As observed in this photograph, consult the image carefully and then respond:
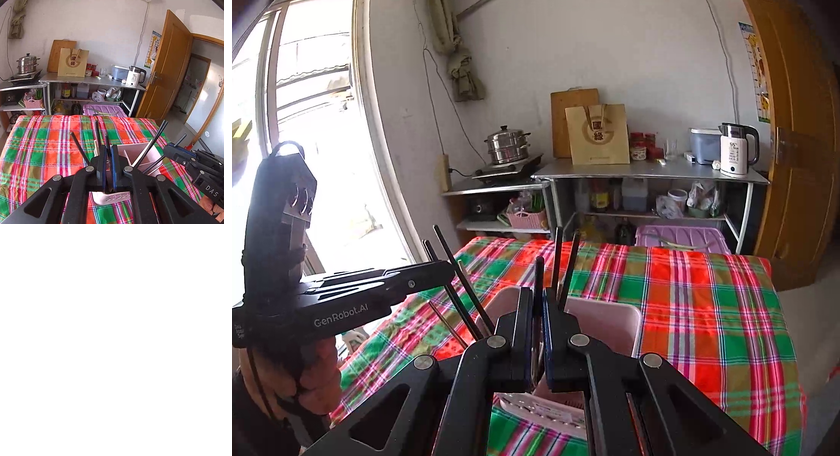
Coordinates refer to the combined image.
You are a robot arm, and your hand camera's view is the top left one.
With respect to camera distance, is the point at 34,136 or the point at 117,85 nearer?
the point at 34,136

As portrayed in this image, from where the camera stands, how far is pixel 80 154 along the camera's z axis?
323 mm

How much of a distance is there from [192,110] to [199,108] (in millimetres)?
230

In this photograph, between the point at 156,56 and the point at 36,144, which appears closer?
the point at 36,144

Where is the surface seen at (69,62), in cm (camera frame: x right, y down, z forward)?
(-44.7, -53.9, 98.6)

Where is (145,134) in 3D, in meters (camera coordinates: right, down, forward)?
(0.169, 0.109, 0.507)

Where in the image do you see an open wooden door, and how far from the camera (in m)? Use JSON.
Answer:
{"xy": [166, 72], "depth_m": 1.255}

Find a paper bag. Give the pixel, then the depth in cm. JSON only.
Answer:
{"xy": [73, 63], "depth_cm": 100.6}

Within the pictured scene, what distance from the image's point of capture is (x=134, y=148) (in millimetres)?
238

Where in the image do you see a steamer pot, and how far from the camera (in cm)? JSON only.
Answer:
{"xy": [28, 63], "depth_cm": 76.5}

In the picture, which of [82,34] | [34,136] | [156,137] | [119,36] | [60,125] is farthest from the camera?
[119,36]

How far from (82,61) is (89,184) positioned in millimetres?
1190

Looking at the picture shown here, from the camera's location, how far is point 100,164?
8.4cm

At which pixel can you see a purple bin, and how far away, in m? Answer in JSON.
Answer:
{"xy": [104, 110], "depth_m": 1.376}

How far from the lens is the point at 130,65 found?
59.02 inches

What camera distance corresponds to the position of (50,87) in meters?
0.949

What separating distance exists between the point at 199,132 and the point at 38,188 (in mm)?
1784

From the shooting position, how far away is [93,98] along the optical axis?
143.0cm

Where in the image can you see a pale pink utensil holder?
(141, 149)

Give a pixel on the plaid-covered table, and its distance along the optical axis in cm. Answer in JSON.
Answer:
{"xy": [42, 155], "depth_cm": 27.1}

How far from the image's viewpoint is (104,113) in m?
1.311

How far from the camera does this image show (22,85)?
2.364 ft

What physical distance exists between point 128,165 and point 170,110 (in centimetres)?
349.9
